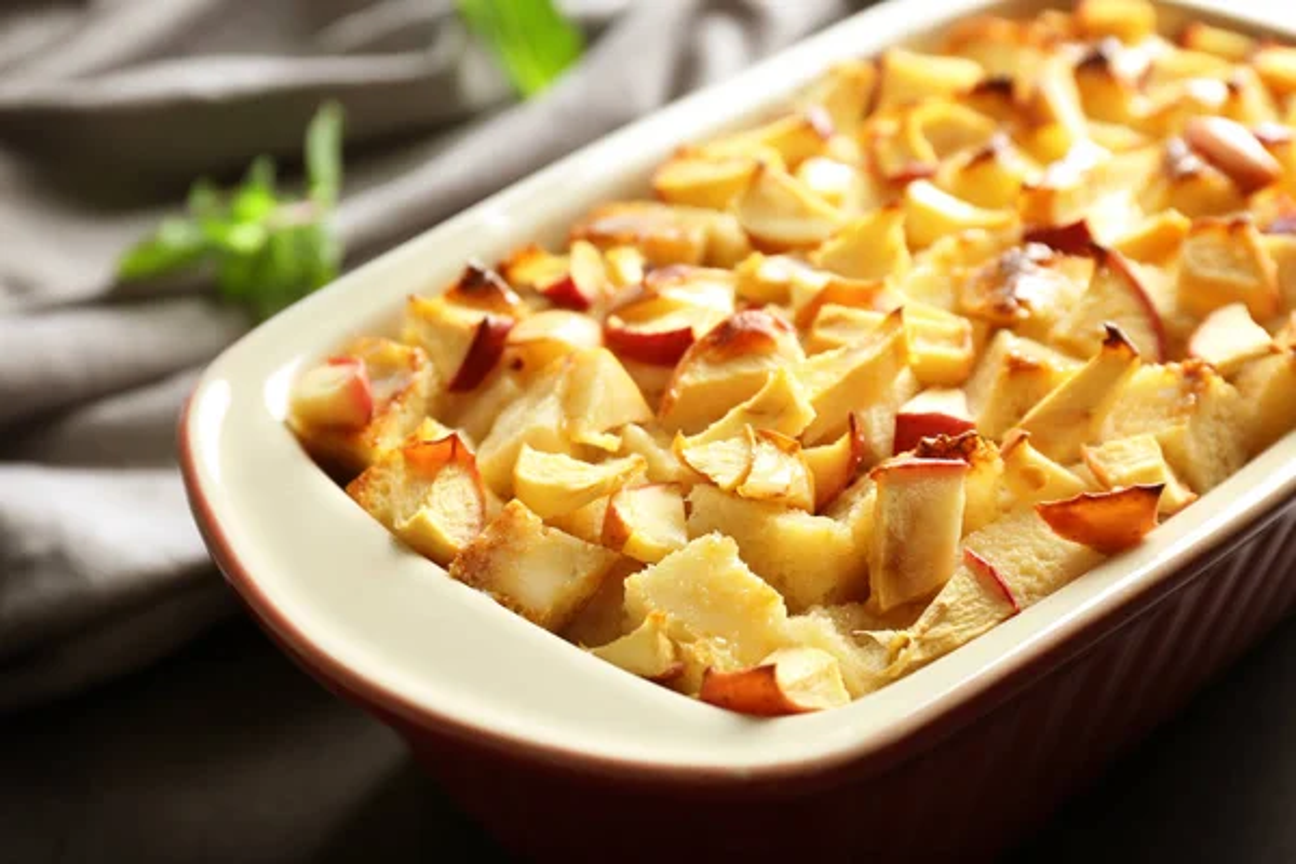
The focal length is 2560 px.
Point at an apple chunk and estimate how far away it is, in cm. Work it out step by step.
Location: (785, 545)
Edges: (690, 497), (865, 586)
Apparent size = √((865 − 690)² + (586 − 497)²) = 196 px
True size ≈ 2.9 cm
Distance = focal length × true size / apparent size = 2560 × 2.9 / 196 = 37.9 cm
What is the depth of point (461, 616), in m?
0.369
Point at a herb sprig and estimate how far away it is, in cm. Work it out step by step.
Location: (255, 230)
Edges: (126, 279), (340, 184)
Apparent size = √((340 − 126)² + (279 − 184)²) = 234 px
True size ≈ 4.8 cm
Distance = focal length × true size / apparent size = 2560 × 4.8 / 234 = 52.5 cm
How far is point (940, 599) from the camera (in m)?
0.361
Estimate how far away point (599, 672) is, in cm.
35.6
